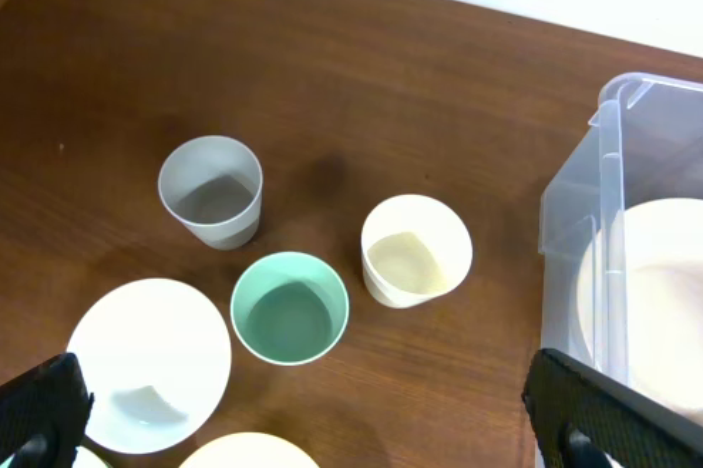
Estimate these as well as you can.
fingertip-to-green cup at [289, 298] distance: 11.4 inches
fingertips to the white bowl at [150, 342] along approach axis: 8.7 inches
